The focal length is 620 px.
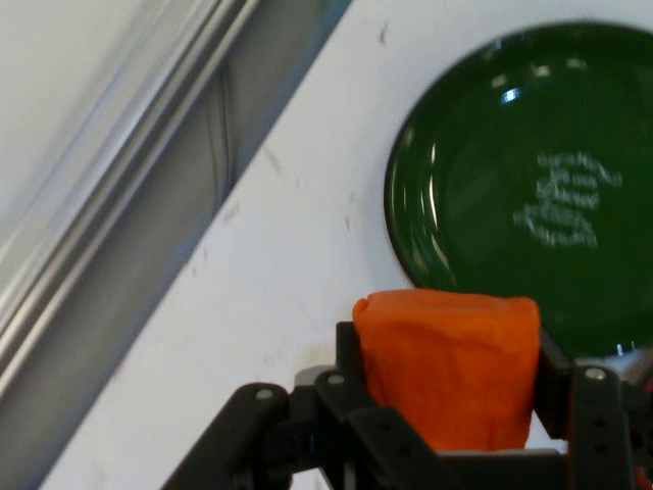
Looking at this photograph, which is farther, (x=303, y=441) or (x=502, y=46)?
(x=502, y=46)

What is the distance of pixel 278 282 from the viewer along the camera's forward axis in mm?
468

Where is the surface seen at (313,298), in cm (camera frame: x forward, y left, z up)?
(45.6, 1.0, -4.0)

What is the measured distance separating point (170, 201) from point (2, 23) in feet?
0.904

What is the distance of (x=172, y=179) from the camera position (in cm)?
77.4

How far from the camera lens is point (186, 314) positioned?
48.6 cm

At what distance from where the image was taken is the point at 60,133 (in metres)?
0.577

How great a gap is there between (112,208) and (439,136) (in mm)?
318

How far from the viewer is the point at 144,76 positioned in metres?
0.569

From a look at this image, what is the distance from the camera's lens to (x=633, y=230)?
15.69 inches

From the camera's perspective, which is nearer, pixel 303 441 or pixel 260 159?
pixel 303 441

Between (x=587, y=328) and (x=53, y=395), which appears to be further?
(x=53, y=395)

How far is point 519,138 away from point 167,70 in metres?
0.319

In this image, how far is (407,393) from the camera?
0.547 ft

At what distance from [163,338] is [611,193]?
34.2 cm

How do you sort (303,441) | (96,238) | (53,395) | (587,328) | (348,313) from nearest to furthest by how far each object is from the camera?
(303,441) → (587,328) → (348,313) → (96,238) → (53,395)

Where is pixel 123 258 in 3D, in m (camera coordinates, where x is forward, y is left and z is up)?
(0.758, 0.248, -0.018)

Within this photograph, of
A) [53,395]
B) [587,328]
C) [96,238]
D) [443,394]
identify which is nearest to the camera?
[443,394]

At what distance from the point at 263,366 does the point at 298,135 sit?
0.182 meters

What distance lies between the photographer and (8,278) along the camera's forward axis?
1.782ft

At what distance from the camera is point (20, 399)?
0.699 metres

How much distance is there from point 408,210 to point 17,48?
16.41 inches

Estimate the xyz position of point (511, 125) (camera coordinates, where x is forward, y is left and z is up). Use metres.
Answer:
(0.435, -0.129, 0.084)
